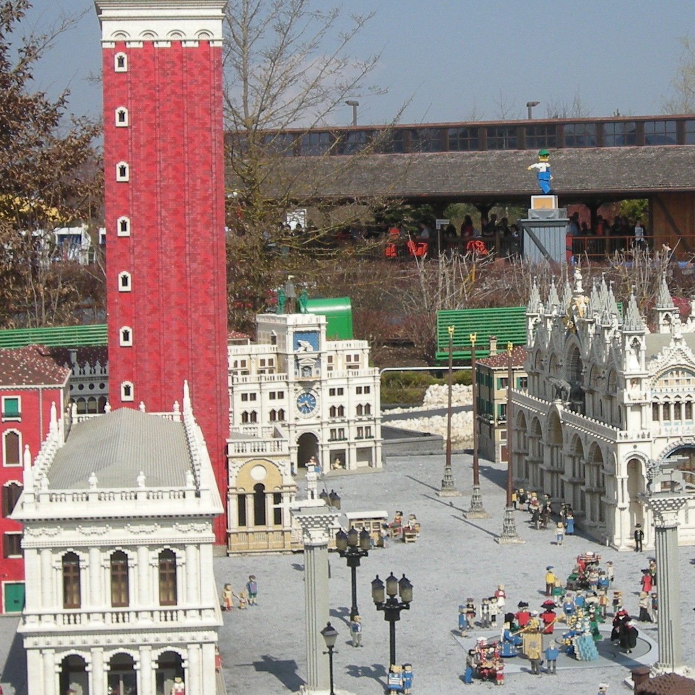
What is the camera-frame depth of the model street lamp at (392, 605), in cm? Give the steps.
Edges: (390, 573), (390, 694)
Real size parallel to the image plane ≈ 34.5 cm
Apparent size = 694 − 573 = 121 px
Focal length ≈ 1860 px
Distance = focal length × real size / apparent size = 1860 × 34.5 / 121 = 530.3 cm
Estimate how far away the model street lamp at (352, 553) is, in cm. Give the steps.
Edges: (338, 529), (357, 621)
Real size parallel to the image plane ≈ 32.7 cm
Apparent size = √((357 − 338)² + (621 − 529)²) = 94 px
Distance = focal length × real size / apparent size = 1860 × 32.7 / 94 = 647.0 cm
